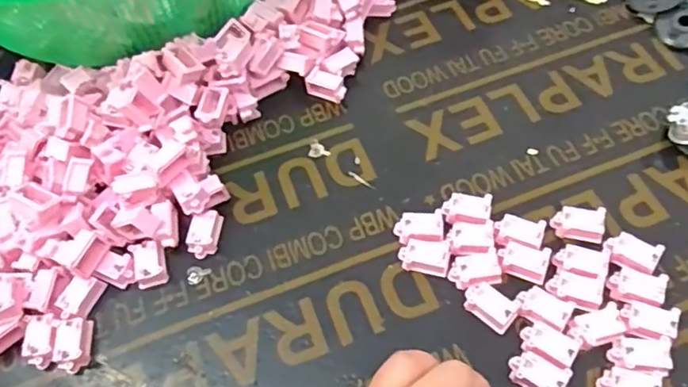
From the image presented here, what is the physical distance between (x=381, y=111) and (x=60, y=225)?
0.739 ft

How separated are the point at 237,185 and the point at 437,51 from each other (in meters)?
0.185

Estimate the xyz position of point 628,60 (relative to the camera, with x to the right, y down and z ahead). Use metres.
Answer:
(0.212, -0.099, 0.434)

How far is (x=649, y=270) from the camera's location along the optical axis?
13.33 inches

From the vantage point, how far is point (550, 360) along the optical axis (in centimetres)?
31.3

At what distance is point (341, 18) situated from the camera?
442 millimetres

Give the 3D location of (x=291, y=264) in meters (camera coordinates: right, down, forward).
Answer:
(-0.033, 0.045, 0.366)

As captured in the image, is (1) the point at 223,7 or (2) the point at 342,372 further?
(1) the point at 223,7

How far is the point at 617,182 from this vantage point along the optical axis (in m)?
0.381

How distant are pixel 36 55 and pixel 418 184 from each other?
0.297 m

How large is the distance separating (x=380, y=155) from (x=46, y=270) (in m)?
0.224

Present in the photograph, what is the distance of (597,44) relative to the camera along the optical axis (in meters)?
0.442

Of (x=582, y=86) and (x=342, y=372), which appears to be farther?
(x=582, y=86)

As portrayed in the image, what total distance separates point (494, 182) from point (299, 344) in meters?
0.165

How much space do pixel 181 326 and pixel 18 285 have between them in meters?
0.098

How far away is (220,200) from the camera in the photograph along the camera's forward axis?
38.4 cm

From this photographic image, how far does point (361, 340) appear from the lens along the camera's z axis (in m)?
0.339

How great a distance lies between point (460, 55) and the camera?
0.444m

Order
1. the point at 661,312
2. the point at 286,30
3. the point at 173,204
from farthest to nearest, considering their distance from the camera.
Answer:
1. the point at 286,30
2. the point at 173,204
3. the point at 661,312

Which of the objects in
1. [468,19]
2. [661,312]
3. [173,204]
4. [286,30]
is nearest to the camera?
[661,312]

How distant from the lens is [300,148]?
409 mm

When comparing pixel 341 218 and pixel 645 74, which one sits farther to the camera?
pixel 645 74

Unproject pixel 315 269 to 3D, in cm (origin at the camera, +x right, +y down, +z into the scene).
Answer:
(-1.8, 4.7, 36.3)
